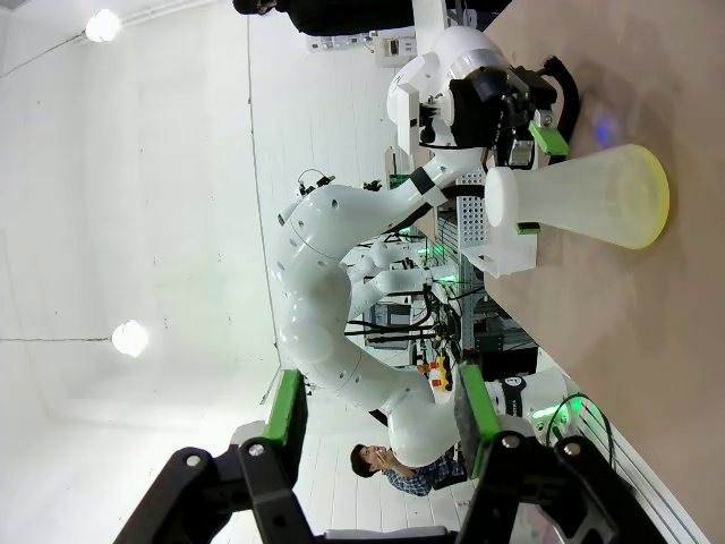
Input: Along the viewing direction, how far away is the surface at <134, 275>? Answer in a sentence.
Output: Along the camera's viewing axis, the surface at <134, 275> is 4.48 m out.
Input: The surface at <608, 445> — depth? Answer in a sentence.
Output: Relative to the camera, the surface at <608, 445> sits at a depth of 0.62 m.
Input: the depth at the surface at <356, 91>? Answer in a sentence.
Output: Along the camera's viewing axis, the surface at <356, 91> is 4.21 m out.
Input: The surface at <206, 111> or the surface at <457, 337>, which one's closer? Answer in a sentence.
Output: Of the surface at <457, 337> and the surface at <206, 111>, the one in front from the camera's view is the surface at <457, 337>.
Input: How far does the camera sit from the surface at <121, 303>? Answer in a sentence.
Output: The distance between the lens and the surface at <121, 303> is 4.53 m.
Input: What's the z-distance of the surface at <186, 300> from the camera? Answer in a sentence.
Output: The range from the camera to the surface at <186, 300> is 4.62 m.
